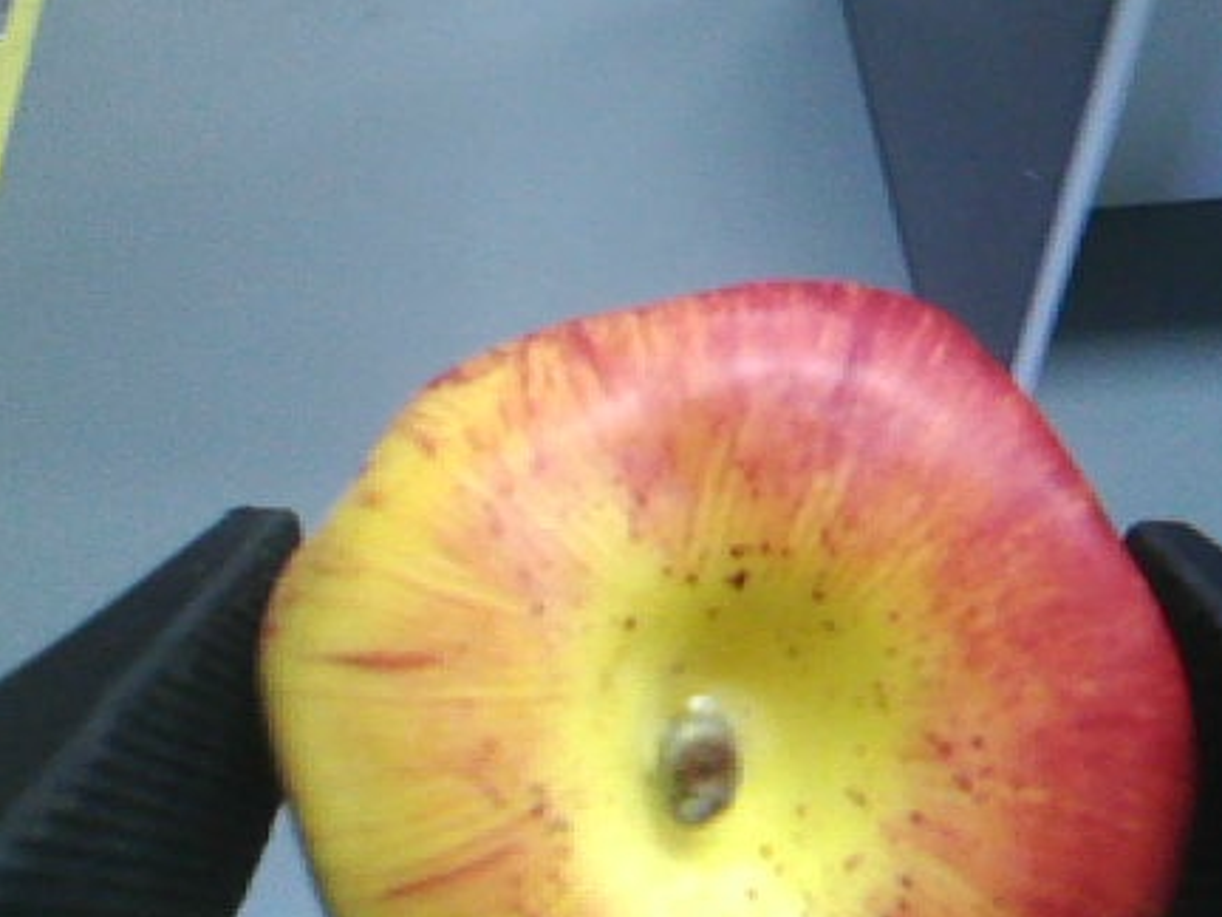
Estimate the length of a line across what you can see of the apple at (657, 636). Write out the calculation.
Physical span ~ 6.7 cm
Opposite edges: (264, 636), (1169, 636)
Span in the image = 1169 - 264 = 905 px
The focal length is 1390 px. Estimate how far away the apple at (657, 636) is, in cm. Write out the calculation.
Distance = focal length * physical span / span in the image = 1390 * 6.7 / 905 = 10.3 cm
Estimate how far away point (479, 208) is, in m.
1.45
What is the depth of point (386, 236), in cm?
142.5
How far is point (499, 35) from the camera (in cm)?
161.1
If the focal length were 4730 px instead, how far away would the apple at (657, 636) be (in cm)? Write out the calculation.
Distance = focal length * physical span / span in the image = 4730 * 6.7 / 905 = 35.0 cm
